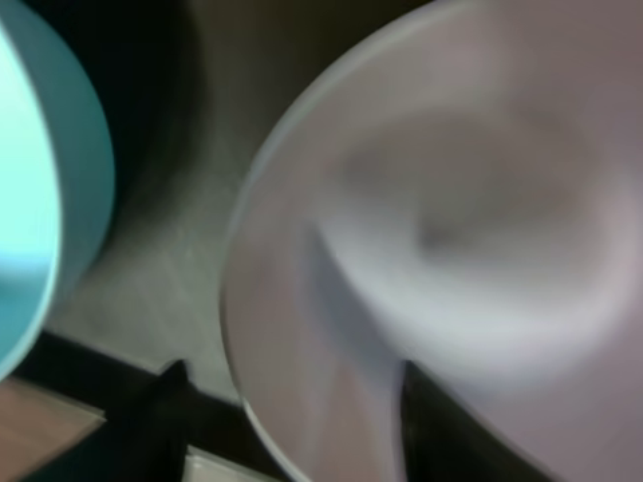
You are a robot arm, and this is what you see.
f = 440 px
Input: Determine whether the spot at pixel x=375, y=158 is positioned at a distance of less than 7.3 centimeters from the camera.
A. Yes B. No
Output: B
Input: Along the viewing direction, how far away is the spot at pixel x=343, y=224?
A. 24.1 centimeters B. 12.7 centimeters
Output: B
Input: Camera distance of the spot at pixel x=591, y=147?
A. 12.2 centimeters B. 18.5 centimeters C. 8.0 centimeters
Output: A
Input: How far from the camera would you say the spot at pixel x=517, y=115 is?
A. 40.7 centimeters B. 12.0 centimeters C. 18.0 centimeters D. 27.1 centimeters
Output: B
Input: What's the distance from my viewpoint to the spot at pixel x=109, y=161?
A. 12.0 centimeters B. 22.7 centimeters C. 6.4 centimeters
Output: A
